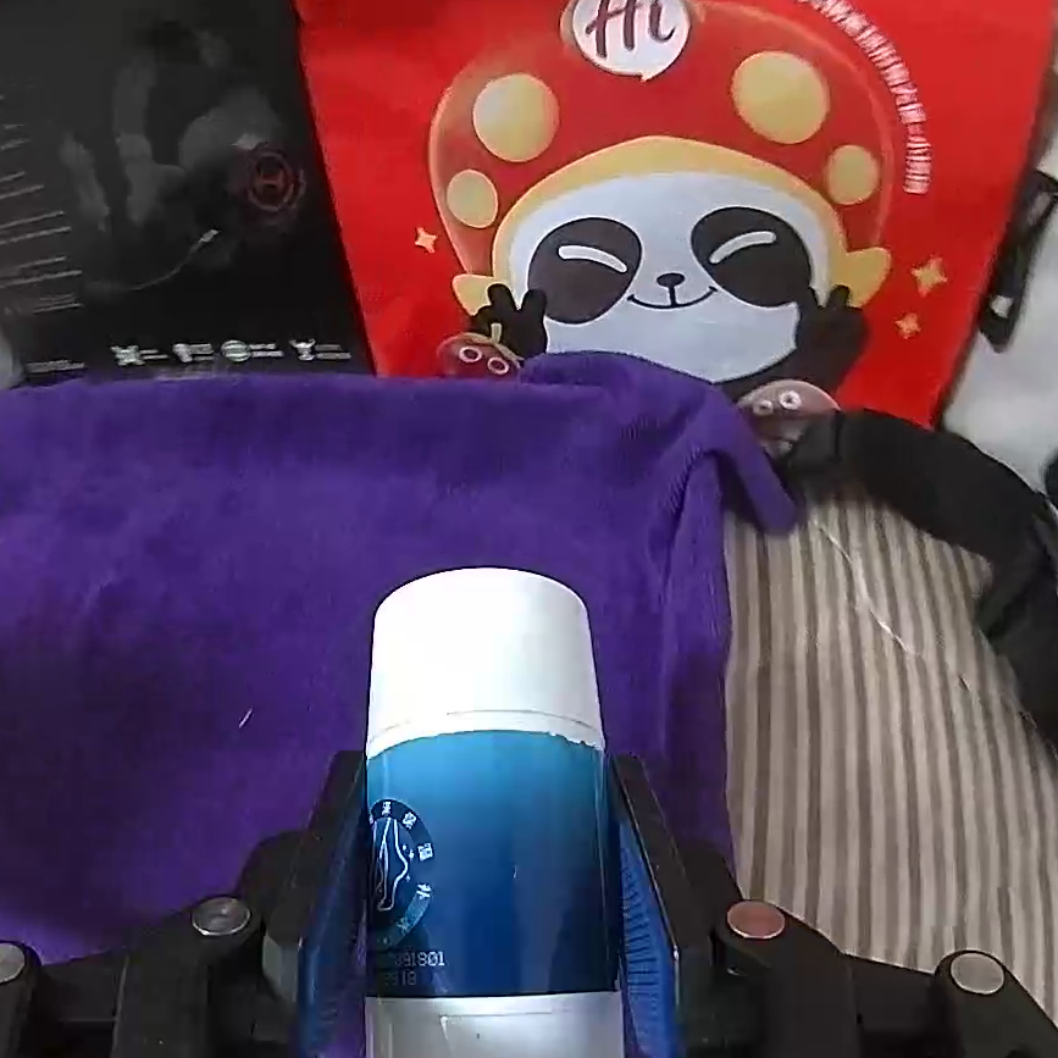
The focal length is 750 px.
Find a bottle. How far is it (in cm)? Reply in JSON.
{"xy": [489, 836], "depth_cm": 8.9}
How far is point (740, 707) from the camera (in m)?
0.213
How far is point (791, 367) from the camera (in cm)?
24.5
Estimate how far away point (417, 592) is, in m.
0.111
